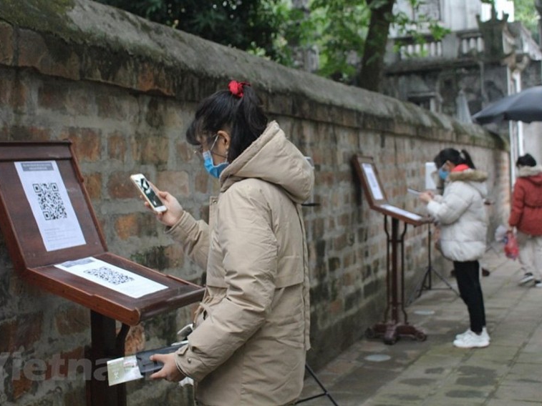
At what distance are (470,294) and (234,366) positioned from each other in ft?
15.7

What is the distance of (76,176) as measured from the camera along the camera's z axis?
11.2ft

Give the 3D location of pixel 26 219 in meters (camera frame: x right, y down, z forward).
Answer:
(-0.88, 0.06, 3.01)

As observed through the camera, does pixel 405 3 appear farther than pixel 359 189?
Yes

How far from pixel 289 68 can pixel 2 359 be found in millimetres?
3934

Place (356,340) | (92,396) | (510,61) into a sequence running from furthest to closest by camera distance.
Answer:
1. (510,61)
2. (356,340)
3. (92,396)

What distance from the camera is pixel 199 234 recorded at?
3.56m

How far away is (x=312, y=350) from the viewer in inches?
253

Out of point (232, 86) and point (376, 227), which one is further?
point (376, 227)

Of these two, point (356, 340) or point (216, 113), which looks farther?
point (356, 340)

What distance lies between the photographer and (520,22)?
68.8 ft

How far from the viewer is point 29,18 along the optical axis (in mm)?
3362

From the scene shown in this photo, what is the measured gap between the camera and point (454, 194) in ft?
23.8

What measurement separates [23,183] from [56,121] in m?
0.59

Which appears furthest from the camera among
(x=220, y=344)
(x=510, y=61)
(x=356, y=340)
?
(x=510, y=61)

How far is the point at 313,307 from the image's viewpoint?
6.54 metres

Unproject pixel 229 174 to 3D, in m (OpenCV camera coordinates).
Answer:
(-0.14, -0.10, 2.82)

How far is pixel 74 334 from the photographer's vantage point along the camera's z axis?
3.63m

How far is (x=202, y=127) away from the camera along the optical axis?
9.61ft

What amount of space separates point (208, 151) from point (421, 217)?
4.97m

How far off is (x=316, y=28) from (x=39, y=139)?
10671 millimetres

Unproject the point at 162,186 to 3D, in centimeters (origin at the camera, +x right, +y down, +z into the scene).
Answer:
(-58, -9, 451)

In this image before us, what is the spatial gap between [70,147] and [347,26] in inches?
432
